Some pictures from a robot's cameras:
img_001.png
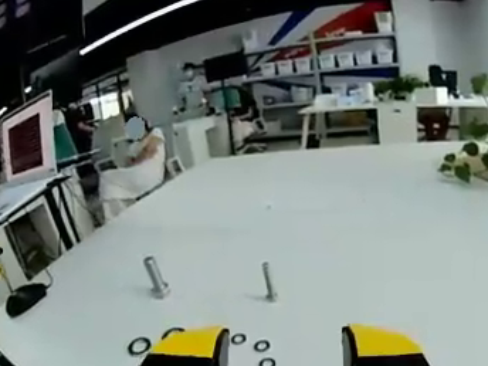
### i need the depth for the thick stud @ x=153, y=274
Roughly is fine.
0.44 m, roughly.

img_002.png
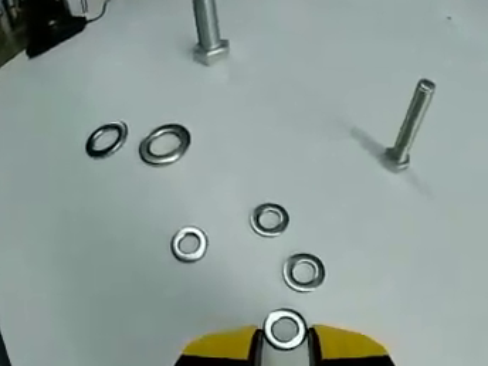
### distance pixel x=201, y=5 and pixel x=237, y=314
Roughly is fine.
Estimated: 0.22 m.

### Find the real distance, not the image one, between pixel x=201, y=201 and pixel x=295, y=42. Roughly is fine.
Looks like 0.19 m.

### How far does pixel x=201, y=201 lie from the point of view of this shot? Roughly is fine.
It's roughly 0.17 m from the lens.

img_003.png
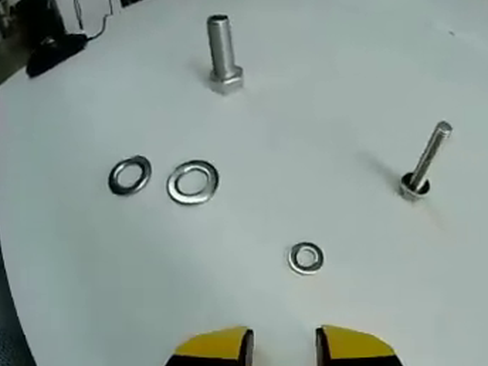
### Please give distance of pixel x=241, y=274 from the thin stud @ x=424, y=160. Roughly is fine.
Approximately 0.12 m.

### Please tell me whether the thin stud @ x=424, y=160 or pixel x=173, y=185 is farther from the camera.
Pixel x=173, y=185 is further away.

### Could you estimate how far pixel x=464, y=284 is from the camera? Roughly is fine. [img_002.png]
Close to 0.12 m.

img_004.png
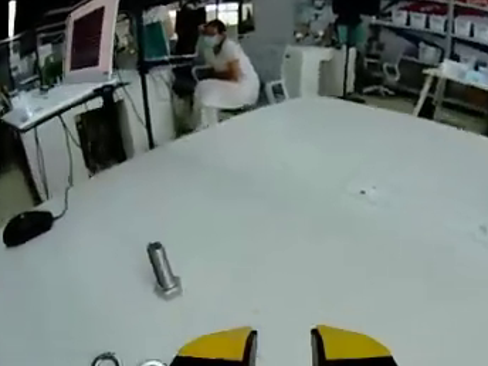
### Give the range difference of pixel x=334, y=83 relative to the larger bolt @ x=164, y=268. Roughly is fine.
3.47 m farther.

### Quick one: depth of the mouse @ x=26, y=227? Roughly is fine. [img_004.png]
The mouse @ x=26, y=227 sits about 0.43 m away.

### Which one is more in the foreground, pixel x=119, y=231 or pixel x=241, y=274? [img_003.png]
Pixel x=241, y=274 sits closer.

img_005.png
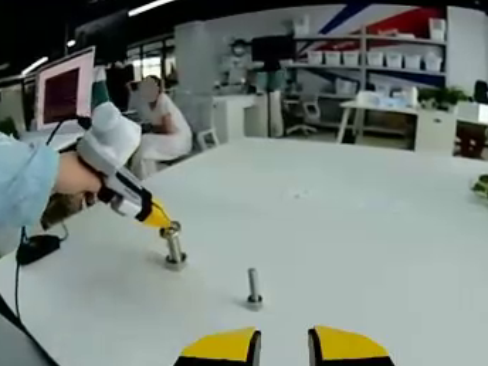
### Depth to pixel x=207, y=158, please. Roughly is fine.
Pixel x=207, y=158 sits about 1.09 m away.

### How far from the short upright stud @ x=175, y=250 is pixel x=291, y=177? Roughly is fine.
roughly 0.46 m

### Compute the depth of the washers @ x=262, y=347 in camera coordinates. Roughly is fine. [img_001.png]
The depth is 0.32 m.

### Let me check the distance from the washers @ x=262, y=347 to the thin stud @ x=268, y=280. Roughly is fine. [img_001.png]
Close to 0.10 m.

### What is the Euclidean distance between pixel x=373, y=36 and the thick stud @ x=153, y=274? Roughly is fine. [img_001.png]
Roughly 5.40 m.

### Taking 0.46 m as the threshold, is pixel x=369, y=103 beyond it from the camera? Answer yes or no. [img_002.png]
no

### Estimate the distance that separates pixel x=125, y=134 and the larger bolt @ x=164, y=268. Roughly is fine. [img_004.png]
2.08 m or so.

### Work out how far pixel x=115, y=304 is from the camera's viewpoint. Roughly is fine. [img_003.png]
It's about 0.16 m away.

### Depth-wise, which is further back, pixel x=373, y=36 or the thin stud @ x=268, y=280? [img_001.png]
Pixel x=373, y=36 is more distant.

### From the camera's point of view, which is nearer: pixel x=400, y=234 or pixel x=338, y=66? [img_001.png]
Pixel x=400, y=234 is closer to the camera.

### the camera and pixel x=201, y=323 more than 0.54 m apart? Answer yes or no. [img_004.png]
no

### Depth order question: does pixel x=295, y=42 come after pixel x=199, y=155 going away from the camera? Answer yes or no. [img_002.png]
yes

